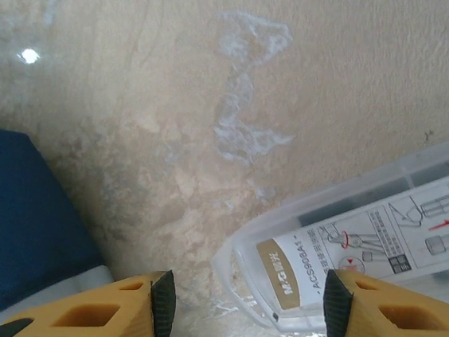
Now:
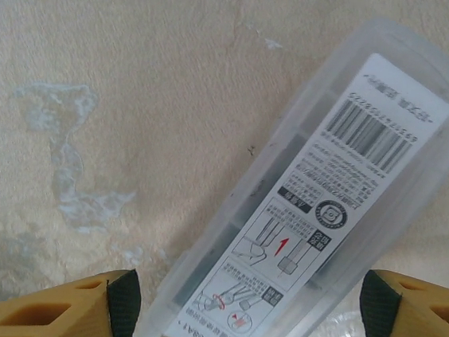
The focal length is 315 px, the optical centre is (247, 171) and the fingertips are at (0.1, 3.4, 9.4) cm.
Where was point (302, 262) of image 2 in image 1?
out of view
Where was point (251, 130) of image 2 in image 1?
[437, 115]
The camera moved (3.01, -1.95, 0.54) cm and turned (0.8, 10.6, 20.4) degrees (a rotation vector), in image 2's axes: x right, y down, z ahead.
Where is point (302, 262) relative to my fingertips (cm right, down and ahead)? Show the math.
Match in image 1: out of view, so can't triangulate
Depth ≈ 9.5 cm
Right of the camera = (x − centre x) × depth ÷ focal length = (302 − 247) × 9.5 ÷ 315 = 1.7 cm
Down from the camera = (y − centre y) × depth ÷ focal length = (262 − 171) × 9.5 ÷ 315 = 2.7 cm
From the fingertips = (right, down, depth) − fingertips = (1.7, 2.7, 9.5) − (0.1, 3.4, 9.4) = (1.6, -0.7, 0.1) cm
If I closed now, would that point be between the fingertips? yes
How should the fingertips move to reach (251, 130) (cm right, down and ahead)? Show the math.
Match in image 1: (437, 115)
Lens distortion: small
Corrected for the turn = (437, 115) rotated by (-0.8, -10.6, -20.4) degrees = (338, 76)
Shift in x = 338 − 251 = 87 px
Pixels from centre = 338 − 247 = 91 px
Depth = (focal length × move right − pixels from centre × move ahead) ÷ shift = (315 × 3.01 − 91 × 0.54) ÷ 87 = (948.15 − 49.14) ÷ 87 = 899.01 ÷ 87 = 10.3 cm
Right of the camera = (x − centre x) × depth ÷ focal length = (251 − 247) × 10.3 ÷ 315 = 0.1 cm
Down from the camera = (y − centre y) × depth ÷ focal length = (130 − 171) × 10.3 ÷ 315 = -1.3 cm
From the fingertips = (right, down, depth) − fingertips = (0.1, -1.3, 10.3) − (0.1, 3.4, 9.4) = (0.0, -4.7, 0.9) cm
If I closed now, would that point be between the fingertips? no
